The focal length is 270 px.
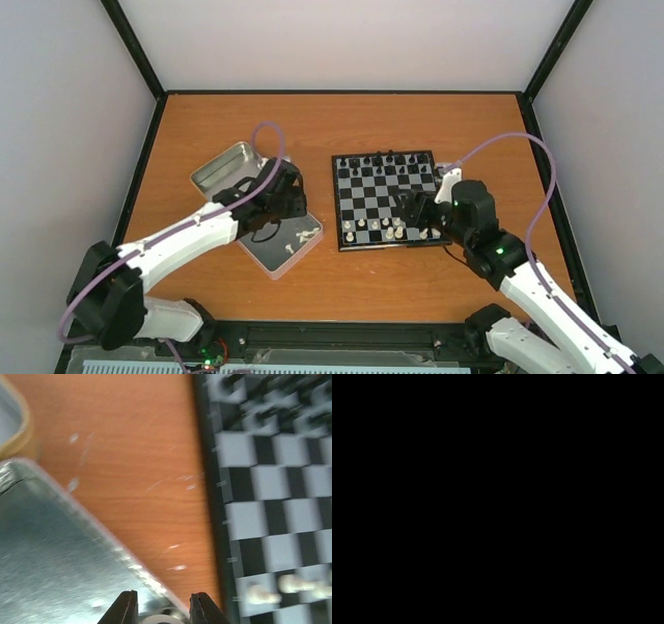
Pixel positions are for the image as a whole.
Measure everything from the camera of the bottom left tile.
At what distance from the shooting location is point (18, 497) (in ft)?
0.620

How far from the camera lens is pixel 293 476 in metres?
0.263

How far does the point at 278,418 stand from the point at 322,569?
15.2 cm

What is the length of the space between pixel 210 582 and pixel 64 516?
133 millimetres

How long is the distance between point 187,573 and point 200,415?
0.458ft

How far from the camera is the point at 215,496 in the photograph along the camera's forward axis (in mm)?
230

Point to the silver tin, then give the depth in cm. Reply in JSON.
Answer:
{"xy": [27, 573], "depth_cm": 18.1}

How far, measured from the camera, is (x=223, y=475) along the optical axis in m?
0.236

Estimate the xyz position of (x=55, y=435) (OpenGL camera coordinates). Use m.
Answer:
(-0.087, 0.050, -0.210)

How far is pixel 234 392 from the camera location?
0.848ft

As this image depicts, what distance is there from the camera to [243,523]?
0.765 ft

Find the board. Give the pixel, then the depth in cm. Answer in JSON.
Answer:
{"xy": [300, 518], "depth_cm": 25.5}

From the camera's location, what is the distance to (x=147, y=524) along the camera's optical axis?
0.725ft

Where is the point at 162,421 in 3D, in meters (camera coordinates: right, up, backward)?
(-0.003, 0.070, -0.245)

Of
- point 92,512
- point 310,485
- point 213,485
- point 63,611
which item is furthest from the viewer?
point 310,485

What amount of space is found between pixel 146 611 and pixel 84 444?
141 millimetres

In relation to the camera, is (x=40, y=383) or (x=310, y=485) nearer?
(x=40, y=383)

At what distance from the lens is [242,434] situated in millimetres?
252

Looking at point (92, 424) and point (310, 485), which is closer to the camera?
point (92, 424)
